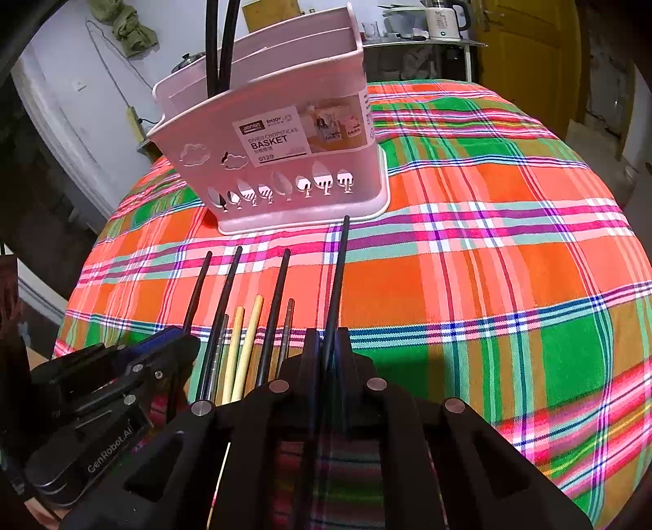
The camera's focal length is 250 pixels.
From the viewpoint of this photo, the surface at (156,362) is 11.3 centimetres away.
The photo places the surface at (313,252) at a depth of 16.1 centimetres.
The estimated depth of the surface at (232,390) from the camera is 12.4 centimetres.
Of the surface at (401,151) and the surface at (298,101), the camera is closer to the surface at (298,101).
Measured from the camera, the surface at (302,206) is 17.1 centimetres away.
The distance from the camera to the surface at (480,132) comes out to 18.4 centimetres.
